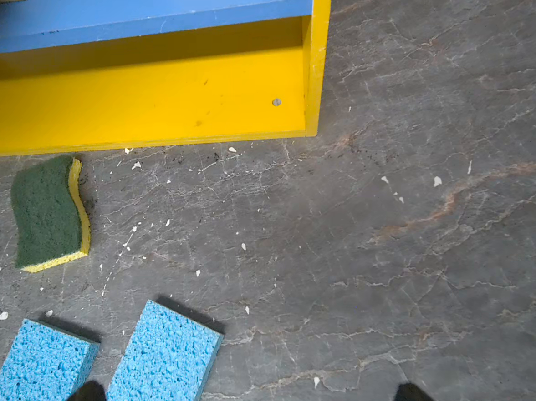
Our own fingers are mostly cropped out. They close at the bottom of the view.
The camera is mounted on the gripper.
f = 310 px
L/R of the floor sponge @ x=47, y=203 w.r.t. gripper = Left
L/R of the blue sponge @ x=153, y=394 w.r.t. gripper = Left
the blue sponge @ x=153, y=394 ahead of fingertips along the approach axis = 10.6 cm
